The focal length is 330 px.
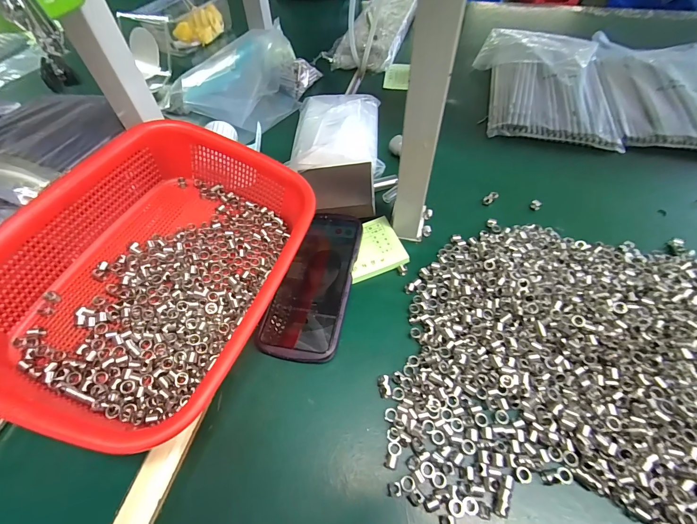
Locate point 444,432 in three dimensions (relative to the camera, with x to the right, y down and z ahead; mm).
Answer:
(77, 137, 268)

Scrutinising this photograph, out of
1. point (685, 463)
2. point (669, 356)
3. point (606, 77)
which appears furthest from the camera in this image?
point (606, 77)

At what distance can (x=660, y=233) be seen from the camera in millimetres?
399

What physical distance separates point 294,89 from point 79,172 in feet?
1.324

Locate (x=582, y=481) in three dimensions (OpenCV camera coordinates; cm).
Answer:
(17.4, 16.3, 24.7)

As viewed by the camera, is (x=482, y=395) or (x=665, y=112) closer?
(x=482, y=395)

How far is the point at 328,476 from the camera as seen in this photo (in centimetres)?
26.4

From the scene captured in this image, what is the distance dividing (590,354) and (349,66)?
0.621 m

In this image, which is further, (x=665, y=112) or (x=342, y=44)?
(x=342, y=44)

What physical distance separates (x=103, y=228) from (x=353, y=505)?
34.9cm

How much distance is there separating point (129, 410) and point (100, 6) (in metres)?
0.338

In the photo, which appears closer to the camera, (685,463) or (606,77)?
(685,463)

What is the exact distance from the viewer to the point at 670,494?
234 mm

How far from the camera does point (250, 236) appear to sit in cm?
37.6

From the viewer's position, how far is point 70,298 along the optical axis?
307mm

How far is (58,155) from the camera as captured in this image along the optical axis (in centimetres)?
31.2

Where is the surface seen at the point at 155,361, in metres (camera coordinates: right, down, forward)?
(-0.167, 0.086, 0.287)

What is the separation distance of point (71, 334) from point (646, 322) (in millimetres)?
501

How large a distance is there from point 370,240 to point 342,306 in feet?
0.310

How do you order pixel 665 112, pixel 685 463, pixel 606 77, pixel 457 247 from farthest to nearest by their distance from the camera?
pixel 606 77, pixel 665 112, pixel 457 247, pixel 685 463

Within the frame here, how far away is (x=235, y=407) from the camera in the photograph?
0.950 feet

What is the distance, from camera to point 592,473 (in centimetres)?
24.6

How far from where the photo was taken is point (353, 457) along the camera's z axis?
0.267 metres
